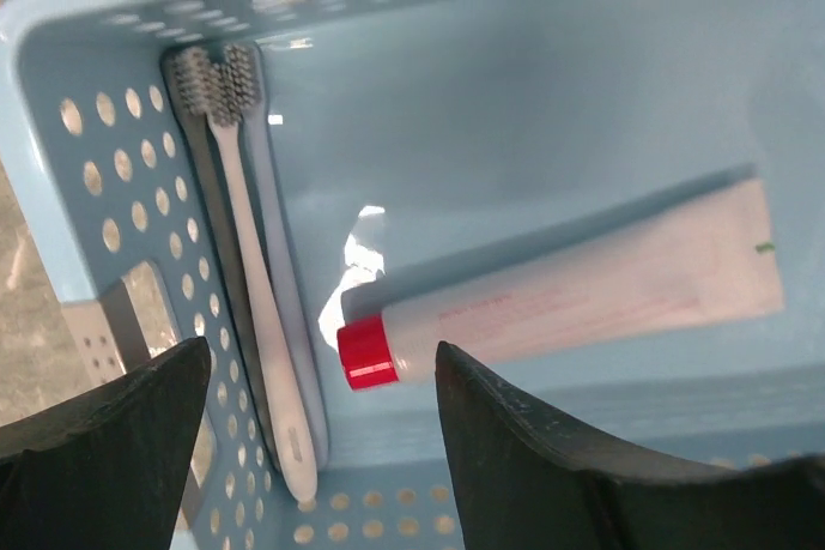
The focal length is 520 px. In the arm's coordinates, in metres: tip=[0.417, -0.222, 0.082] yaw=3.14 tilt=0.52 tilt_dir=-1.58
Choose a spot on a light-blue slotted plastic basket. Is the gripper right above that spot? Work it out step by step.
Light-blue slotted plastic basket: at (497, 119)
Where the gripper would land: (327, 277)
Offset right in the image ≈ 0.060 m
Offset up in the image ≈ 0.061 m
Image right, in the arm's axes = (cos(yaw), sin(yaw)) = (cos(3.14), sin(3.14)) = (-1.000, 0.002)
Image up, in the arm's axes = (-sin(yaw), cos(yaw)) = (-0.002, -1.000)
Move = offset right × image right + offset up × image up = 0.060 × (-1.000, 0.002) + 0.061 × (-0.002, -1.000) = (-0.060, -0.061) m
Target = tip + move = (0.417, -0.222) + (-0.060, -0.061) = (0.357, -0.283) m
Length of the move = √((-0.060)² + (-0.061)²) = 0.086 m
Lined up (within 0.02 m)? 0.086 ≥ 0.02, so no
